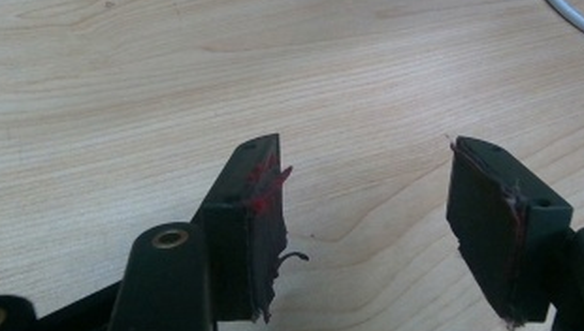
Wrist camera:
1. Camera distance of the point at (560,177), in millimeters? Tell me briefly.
From the viewpoint of this photo, the point at (560,177) is 161mm away.
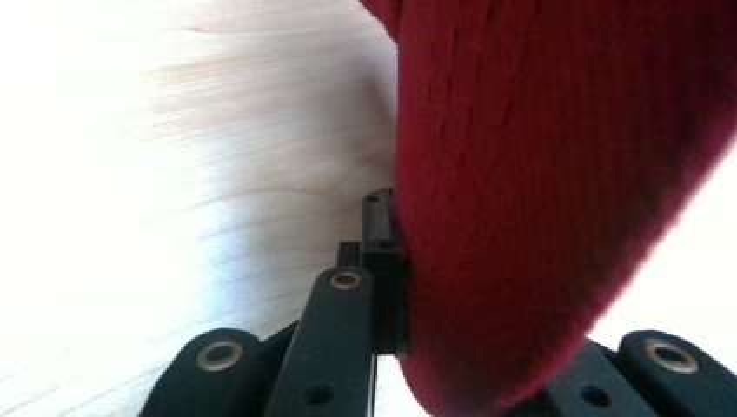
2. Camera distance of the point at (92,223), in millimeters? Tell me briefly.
From the viewpoint of this photo, the point at (92,223) is 128mm away.
